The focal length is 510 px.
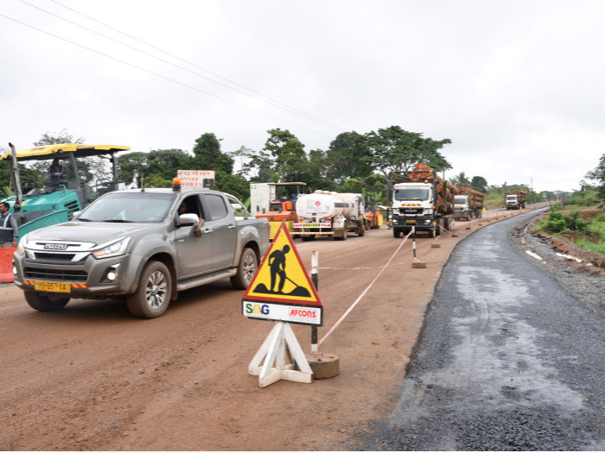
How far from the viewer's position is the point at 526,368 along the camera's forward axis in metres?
5.15

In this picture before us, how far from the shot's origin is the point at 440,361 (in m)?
5.38

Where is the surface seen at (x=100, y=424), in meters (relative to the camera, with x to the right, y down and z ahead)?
(-1.50, 1.48, 3.78)

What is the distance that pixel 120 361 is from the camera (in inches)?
207

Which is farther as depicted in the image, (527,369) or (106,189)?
(106,189)

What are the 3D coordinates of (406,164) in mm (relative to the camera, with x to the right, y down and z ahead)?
(10022, -5987, 48690)

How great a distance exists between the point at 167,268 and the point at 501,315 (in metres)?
5.05

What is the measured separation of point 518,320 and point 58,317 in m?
6.57

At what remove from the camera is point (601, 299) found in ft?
29.7

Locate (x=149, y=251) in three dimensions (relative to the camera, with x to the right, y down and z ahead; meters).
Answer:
(-2.07, 0.34, 6.91)

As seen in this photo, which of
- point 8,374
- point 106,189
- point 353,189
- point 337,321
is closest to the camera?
point 8,374

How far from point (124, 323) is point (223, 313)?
1439 millimetres

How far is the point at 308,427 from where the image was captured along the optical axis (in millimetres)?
3765

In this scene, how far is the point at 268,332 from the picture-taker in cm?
661

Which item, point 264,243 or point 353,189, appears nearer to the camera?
point 264,243

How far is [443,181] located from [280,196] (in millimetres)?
9453

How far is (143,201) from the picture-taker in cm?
802

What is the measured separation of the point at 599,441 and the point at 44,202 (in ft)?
40.6

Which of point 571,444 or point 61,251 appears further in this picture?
point 61,251

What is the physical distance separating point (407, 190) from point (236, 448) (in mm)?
23323

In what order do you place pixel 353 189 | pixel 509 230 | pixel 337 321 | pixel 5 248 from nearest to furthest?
pixel 337 321 → pixel 5 248 → pixel 509 230 → pixel 353 189

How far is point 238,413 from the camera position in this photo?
4001 millimetres

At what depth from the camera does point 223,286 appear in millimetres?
10252
